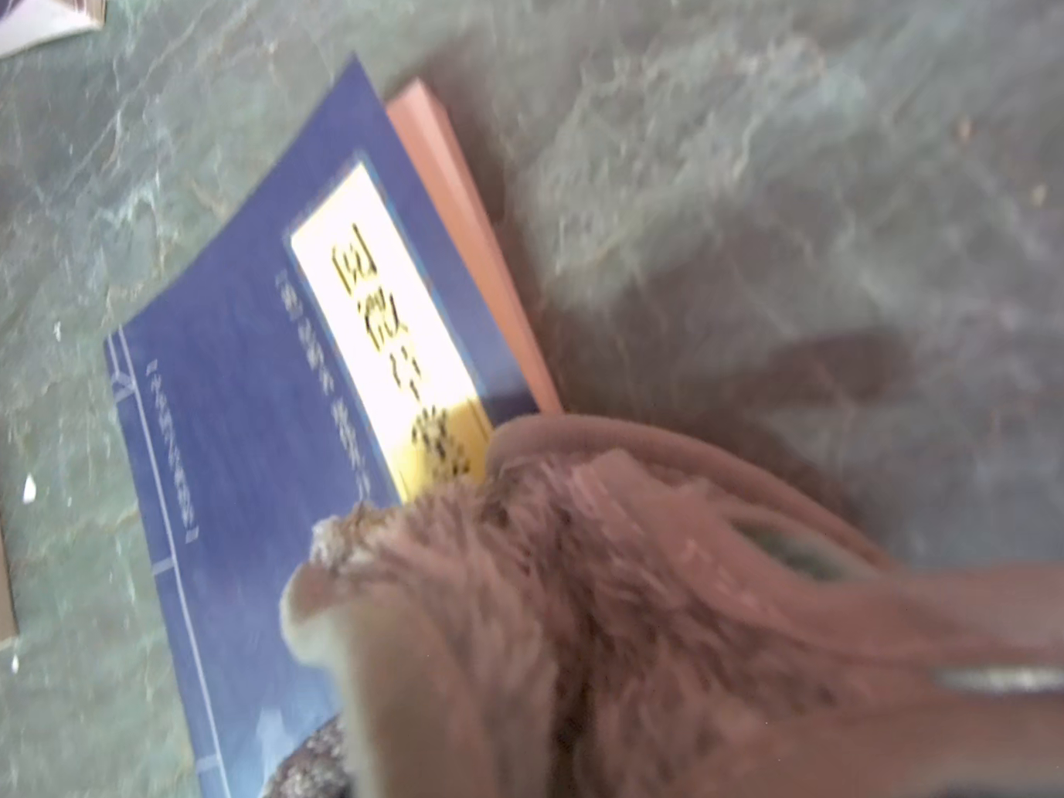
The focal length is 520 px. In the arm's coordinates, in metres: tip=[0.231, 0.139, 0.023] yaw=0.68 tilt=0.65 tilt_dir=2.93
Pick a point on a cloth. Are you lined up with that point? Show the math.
Cloth: pixel (605, 612)
Going straight down, the gripper lands at: (577, 600)
Gap right in the picture ≈ 0.019 m
Gap up in the picture ≈ 0.017 m (measured parallel to the ground, though from here the point appears below the landing spot)
Picture right, in the arm's axes = (cos(yaw), sin(yaw)) = (cos(0.68), sin(0.68)) = (0.778, 0.629)
Picture up, in the arm's axes = (-sin(yaw), cos(yaw)) = (-0.629, 0.778)
Move = gap right * picture right + gap up * picture up = 0.019 * (0.778, 0.629) + 0.017 * (-0.629, 0.778) = (0.004, 0.025) m
New position = tip + move = (0.231, 0.139) + (0.004, 0.025) = (0.235, 0.164) m
Length of the move = sqrt(0.004^2 + 0.025^2) = 0.025 m
Lined up (within 0.02 m)? 0.025 >= 0.02, so no
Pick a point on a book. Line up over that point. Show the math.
Book: pixel (253, 404)
Going straight down, the gripper lands at: (577, 600)
Gap right in the picture ≈ -0.089 m
Gap up in the picture ≈ 0.037 m
Picture right, in the arm's axes = (cos(yaw), sin(yaw)) = (cos(0.68), sin(0.68)) = (0.778, 0.629)
Picture up, in the arm's axes = (-sin(yaw), cos(yaw)) = (-0.629, 0.778)
Move = gap right * picture right + gap up * picture up = -0.089 * (0.778, 0.629) + 0.037 * (-0.629, 0.778) = (-0.093, -0.027) m
New position = tip + move = (0.231, 0.139) + (-0.093, -0.027) = (0.138, 0.112) m
Length of the move = sqrt((-0.093)^2 + (-0.027)^2) = 0.097 m
Lined up before the move (within 0.02 m)? 0.097 >= 0.02, so no
